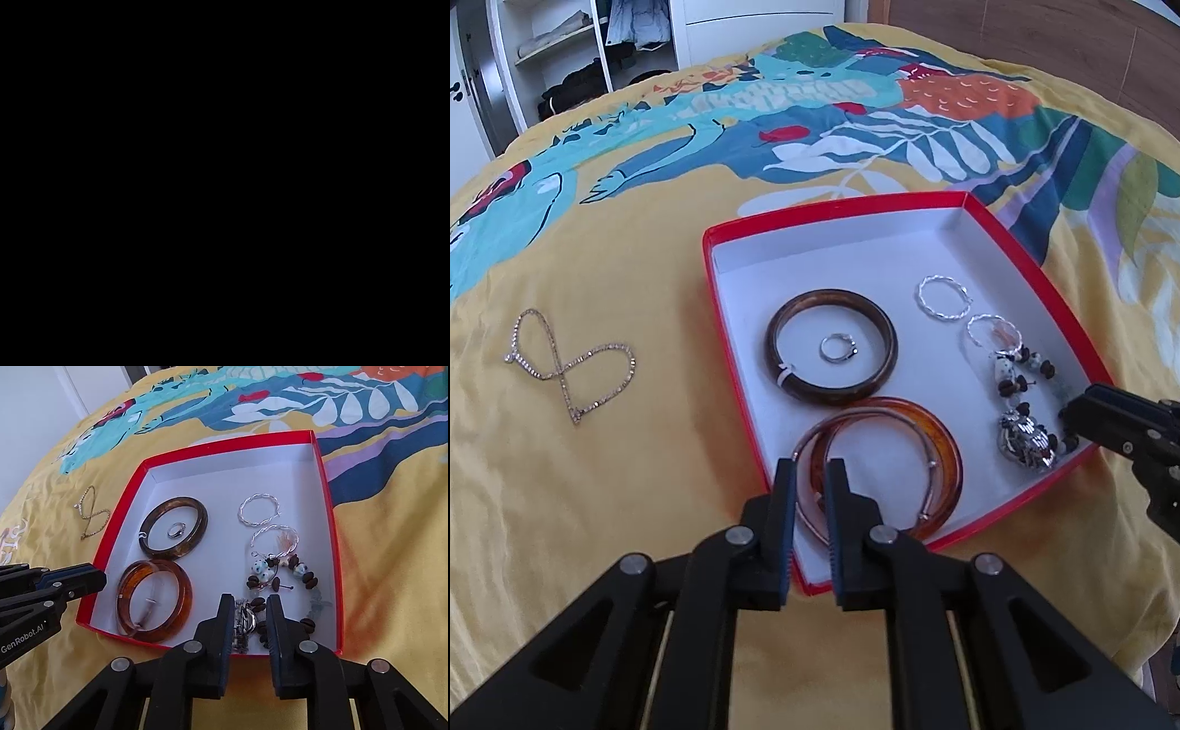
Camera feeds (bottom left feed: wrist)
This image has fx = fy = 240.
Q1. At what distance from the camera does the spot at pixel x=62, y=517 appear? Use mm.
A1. 356 mm

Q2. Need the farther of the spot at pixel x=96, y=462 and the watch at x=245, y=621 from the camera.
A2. the spot at pixel x=96, y=462

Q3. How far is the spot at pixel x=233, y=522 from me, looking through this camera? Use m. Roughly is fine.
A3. 0.22 m

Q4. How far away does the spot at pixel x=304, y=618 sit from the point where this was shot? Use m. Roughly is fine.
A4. 0.15 m

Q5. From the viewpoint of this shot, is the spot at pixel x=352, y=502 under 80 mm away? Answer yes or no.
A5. no

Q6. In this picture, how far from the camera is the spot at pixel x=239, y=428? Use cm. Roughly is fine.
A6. 31 cm

